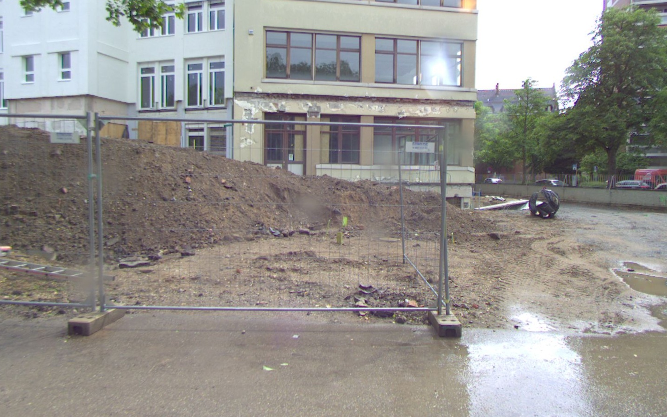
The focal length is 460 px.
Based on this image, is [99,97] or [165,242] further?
[99,97]

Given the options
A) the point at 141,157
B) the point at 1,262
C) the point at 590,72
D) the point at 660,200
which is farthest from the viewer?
the point at 590,72

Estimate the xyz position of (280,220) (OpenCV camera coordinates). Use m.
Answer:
(-1.38, 0.30, 11.78)

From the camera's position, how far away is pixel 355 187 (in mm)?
14159

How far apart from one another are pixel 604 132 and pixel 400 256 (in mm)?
27063

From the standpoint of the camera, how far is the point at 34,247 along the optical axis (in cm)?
795

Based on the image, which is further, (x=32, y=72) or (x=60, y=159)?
(x=32, y=72)

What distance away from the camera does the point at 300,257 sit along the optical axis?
26.7ft

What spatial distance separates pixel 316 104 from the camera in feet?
78.0

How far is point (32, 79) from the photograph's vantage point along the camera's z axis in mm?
28878

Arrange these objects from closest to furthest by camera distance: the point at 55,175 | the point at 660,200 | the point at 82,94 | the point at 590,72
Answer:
1. the point at 55,175
2. the point at 660,200
3. the point at 82,94
4. the point at 590,72

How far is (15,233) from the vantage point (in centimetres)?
823

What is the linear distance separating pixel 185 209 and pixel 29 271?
4171mm

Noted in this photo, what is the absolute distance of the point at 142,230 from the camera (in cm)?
898

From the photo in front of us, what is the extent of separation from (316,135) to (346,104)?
2250mm

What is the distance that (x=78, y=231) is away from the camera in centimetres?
856

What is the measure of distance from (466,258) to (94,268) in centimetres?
641

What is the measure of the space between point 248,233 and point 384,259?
343 cm

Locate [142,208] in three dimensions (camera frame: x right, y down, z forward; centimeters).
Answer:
(-399, 0, 952)

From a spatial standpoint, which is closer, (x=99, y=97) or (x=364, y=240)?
(x=364, y=240)

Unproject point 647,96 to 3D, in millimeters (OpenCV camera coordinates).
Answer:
(21469, -7427, 31770)

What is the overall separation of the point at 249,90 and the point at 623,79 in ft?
85.9

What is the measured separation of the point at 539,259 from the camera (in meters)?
8.65
